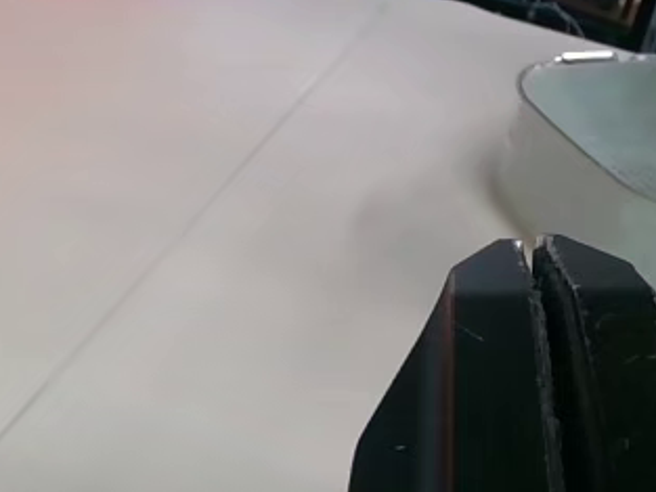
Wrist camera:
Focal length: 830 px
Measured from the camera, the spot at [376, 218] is 44 centimetres away.
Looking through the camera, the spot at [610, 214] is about 37 centimetres away.
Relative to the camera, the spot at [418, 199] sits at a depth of 46 centimetres.
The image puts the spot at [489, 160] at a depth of 49 centimetres.
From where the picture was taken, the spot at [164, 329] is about 36 centimetres away.
